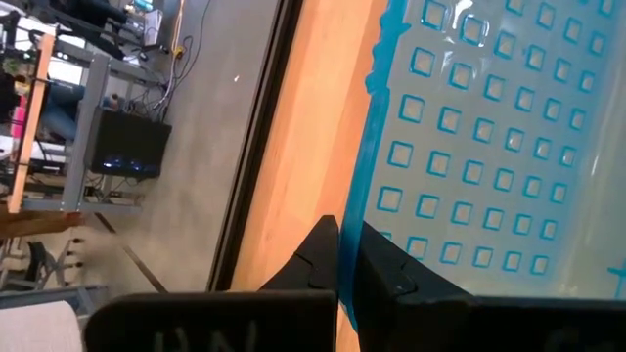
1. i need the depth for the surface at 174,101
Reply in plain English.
Measured from the camera, the surface at 174,101 is 269.8 centimetres away.
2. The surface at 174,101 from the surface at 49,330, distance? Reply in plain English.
Measured point to point, the surface at 174,101 and the surface at 49,330 are 283.6 centimetres apart.
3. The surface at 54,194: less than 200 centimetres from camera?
No
